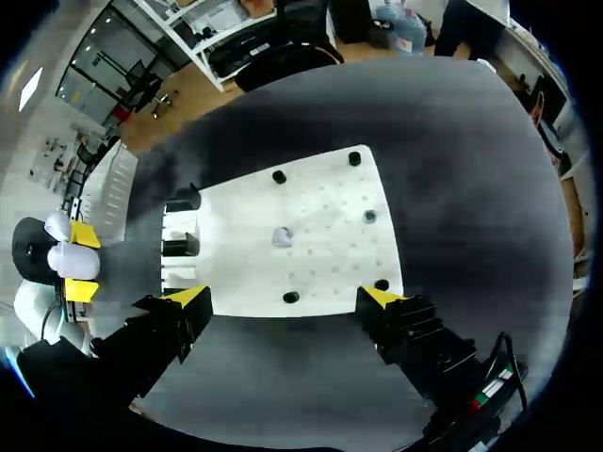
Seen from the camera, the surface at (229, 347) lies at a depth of 188 mm.
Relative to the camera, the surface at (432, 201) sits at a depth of 160 mm.
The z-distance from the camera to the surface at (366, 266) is 163 mm.
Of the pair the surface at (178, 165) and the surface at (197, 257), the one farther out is the surface at (178, 165).
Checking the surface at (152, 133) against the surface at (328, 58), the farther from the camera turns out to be the surface at (152, 133).
